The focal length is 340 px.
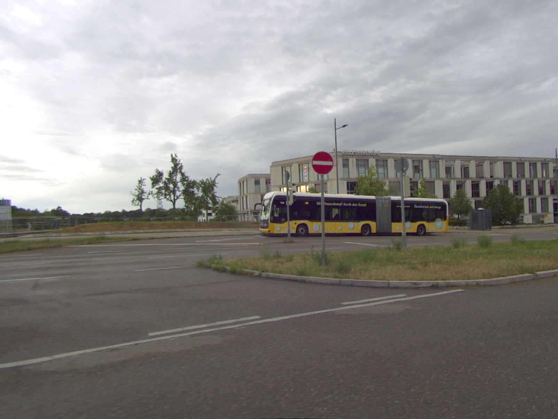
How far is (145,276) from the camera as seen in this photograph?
8.52 m

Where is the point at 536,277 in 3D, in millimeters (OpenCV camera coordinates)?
(6195, 1564, 7950)

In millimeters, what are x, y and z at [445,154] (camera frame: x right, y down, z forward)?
(34347, -10891, 69192)

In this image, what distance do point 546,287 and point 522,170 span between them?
86.8 meters

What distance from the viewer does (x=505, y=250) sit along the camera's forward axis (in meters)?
12.3

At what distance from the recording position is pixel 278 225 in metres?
25.8

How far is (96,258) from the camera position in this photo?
12.4 meters

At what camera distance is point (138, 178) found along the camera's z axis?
42.5 m

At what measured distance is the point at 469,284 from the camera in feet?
23.3

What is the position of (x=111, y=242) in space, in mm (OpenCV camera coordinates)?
(-9468, 1797, 19940)

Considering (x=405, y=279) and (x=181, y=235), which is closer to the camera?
(x=405, y=279)

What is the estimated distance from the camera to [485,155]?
72.9 m

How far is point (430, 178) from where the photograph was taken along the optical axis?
222ft

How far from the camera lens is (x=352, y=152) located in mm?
61775

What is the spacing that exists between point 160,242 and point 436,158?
207 ft

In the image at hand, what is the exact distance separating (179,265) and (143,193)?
35614 millimetres

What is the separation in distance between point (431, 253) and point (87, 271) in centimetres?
1015

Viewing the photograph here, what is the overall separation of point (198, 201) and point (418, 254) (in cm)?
3571

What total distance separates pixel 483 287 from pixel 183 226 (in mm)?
28922

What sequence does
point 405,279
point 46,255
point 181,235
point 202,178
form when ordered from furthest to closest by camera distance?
point 202,178, point 181,235, point 46,255, point 405,279

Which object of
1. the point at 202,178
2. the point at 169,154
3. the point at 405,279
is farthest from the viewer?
the point at 202,178

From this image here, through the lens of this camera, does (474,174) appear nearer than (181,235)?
No

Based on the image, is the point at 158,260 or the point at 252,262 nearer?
the point at 252,262
